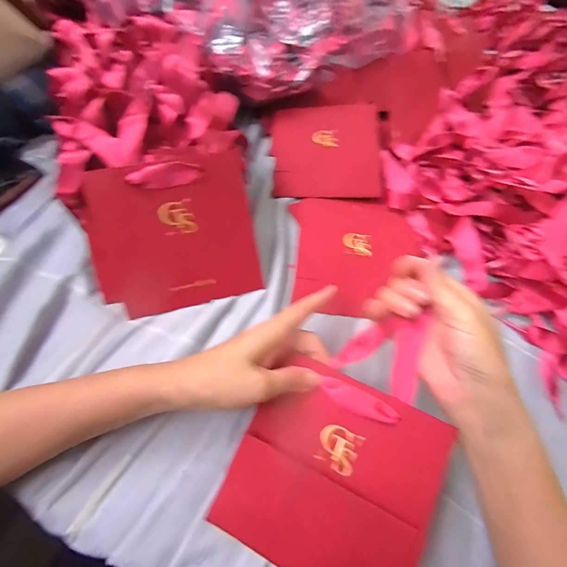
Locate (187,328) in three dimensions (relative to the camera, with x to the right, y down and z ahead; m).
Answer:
(-0.094, 0.043, 0.297)

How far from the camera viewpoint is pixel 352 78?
42.4cm

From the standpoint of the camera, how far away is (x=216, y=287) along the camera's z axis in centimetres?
31.5

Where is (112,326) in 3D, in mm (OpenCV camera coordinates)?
(-164, 42, 294)

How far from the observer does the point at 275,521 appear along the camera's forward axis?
0.219 m

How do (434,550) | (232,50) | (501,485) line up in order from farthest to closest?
(232,50) → (434,550) → (501,485)

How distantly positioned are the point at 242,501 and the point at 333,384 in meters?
0.108

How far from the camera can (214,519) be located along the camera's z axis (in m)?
0.224

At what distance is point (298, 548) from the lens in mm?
212

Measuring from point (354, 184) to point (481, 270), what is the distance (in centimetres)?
18.0

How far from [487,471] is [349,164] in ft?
1.150

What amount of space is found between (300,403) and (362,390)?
0.163 ft

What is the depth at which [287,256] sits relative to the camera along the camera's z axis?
0.342m

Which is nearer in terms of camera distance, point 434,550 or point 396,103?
point 434,550

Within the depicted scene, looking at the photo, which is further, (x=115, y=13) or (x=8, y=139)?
(x=115, y=13)

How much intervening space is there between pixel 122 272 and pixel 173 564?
0.243 meters

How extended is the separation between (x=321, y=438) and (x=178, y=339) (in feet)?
0.514

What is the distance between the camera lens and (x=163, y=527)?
0.223m

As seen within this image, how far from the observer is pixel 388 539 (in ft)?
0.671

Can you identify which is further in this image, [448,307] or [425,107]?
[425,107]

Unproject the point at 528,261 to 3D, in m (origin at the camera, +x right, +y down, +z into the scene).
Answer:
(0.258, -0.023, 0.322)

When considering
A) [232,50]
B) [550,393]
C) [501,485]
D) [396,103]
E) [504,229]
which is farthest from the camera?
[396,103]

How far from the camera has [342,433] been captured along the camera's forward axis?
0.768ft
